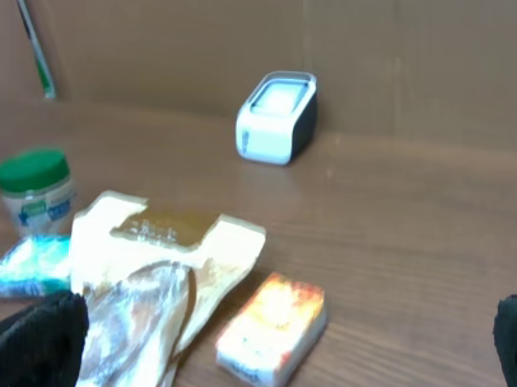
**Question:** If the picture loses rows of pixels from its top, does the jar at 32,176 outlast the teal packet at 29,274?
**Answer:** No

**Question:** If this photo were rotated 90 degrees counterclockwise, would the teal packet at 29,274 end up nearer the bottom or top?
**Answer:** Bottom

